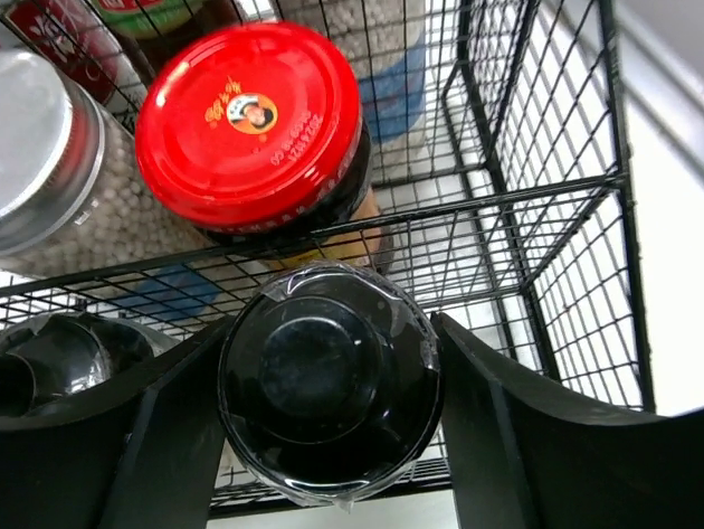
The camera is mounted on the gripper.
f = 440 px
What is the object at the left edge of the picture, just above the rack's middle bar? A clear container of small pale balls with a silvery lid
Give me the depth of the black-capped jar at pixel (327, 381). From where the picture was taken, the black-capped jar at pixel (327, 381) is about 10.3 cm away.
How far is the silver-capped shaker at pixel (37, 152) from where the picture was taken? The camera sees the silver-capped shaker at pixel (37, 152) at a depth of 10.7 cm.
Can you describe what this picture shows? A close view from above shows a gripper around a black-capped container at a black wire rack, with a red-lidded jar and other containers nearby.
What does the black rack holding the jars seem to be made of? It seems to be made of black metal wire.
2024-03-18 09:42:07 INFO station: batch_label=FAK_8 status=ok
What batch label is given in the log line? The batch label is FAK_8.
